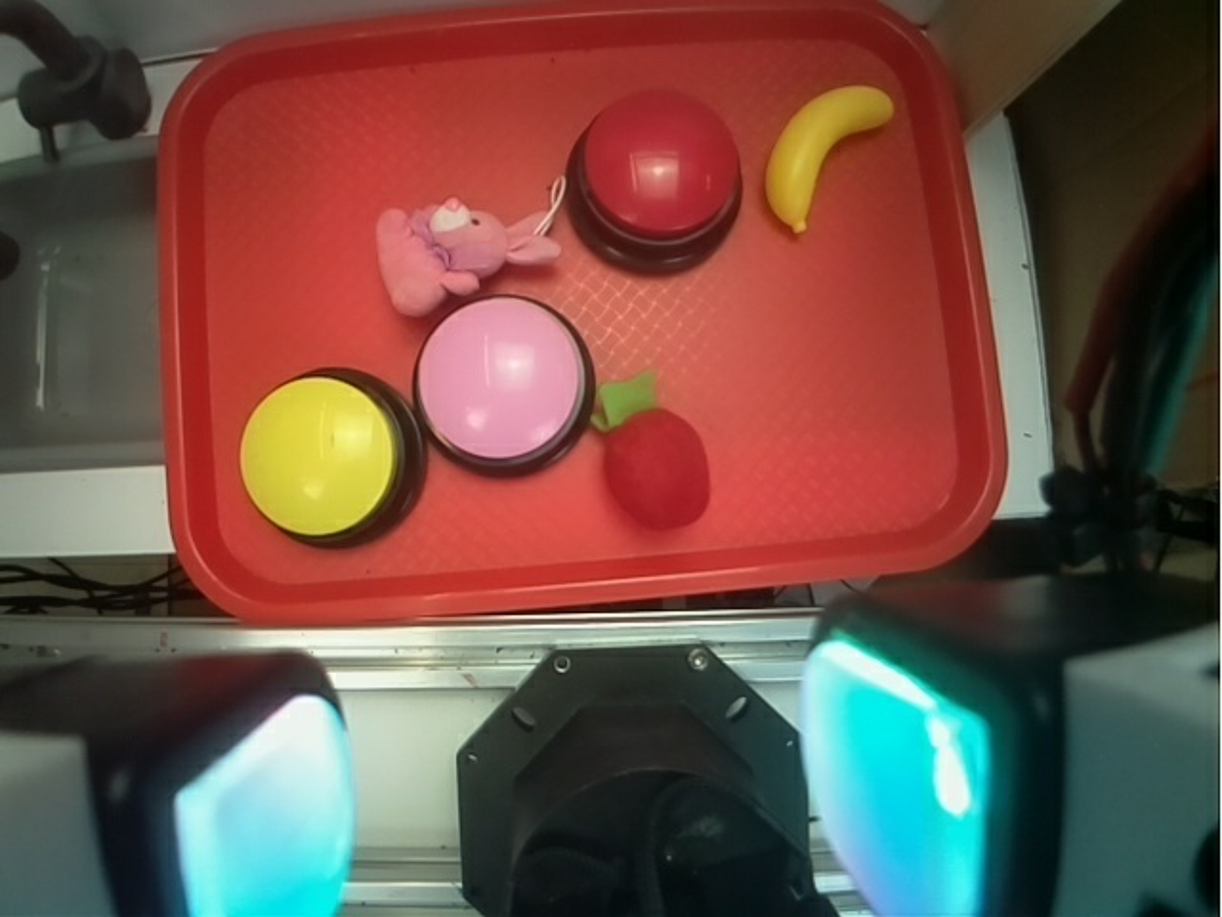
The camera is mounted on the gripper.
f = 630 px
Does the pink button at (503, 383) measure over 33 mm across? yes
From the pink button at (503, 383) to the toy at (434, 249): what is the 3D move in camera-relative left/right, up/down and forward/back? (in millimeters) left 33 mm, up 62 mm and forward 9 mm
